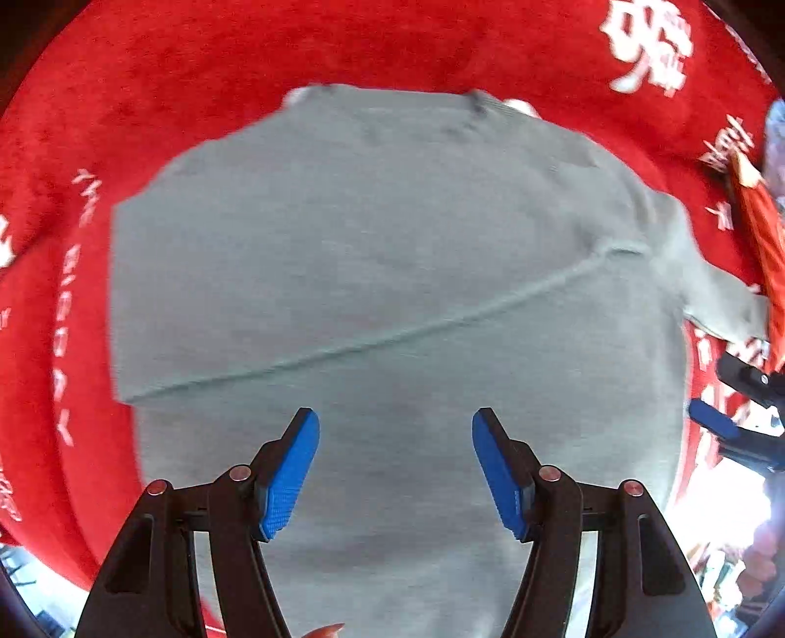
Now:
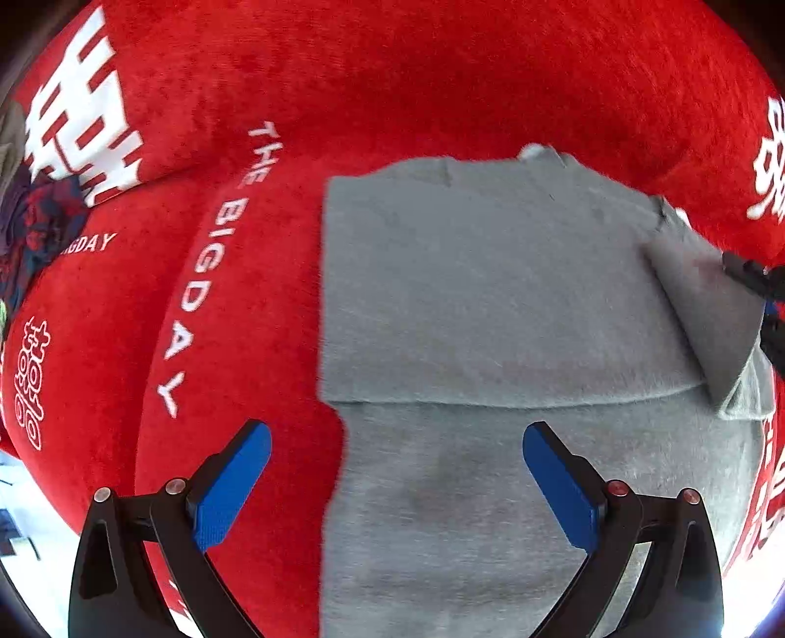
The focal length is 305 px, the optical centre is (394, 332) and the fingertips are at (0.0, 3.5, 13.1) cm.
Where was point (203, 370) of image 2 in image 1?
[77, 402]
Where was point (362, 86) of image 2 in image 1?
[129, 111]
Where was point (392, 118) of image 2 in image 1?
[162, 124]
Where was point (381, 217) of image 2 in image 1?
[147, 228]
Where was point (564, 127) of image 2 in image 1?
[320, 59]
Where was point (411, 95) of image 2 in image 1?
[168, 99]
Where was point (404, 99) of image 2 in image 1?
[164, 105]
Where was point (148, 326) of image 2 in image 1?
[43, 378]
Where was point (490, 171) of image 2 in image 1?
[247, 137]
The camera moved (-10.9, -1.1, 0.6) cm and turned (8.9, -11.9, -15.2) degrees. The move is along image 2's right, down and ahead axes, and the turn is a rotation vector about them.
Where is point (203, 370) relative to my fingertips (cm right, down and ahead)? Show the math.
In image 1: (77, 402)
Lens distortion: too large to triangulate
Depth ≈ 18.0 cm
Right of the camera ≈ -13.3 cm
Down from the camera ≈ 2.6 cm
Offset = (right, down, depth) − fingertips = (-13.3, 2.6, 18.0) − (0.0, 3.5, 13.1) = (-13.3, -0.9, 4.9) cm
If I closed now, would that point be between the fingertips? no
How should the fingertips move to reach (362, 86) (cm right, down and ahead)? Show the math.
In image 1: (129, 111)
Lens distortion: too large to triangulate
Depth ≈ 18.2 cm
Right of the camera ≈ -2.6 cm
Down from the camera ≈ -19.6 cm
Offset = (right, down, depth) − fingertips = (-2.6, -19.6, 18.2) − (0.0, 3.5, 13.1) = (-2.6, -23.1, 5.1) cm
If I closed now, would that point be between the fingertips? no
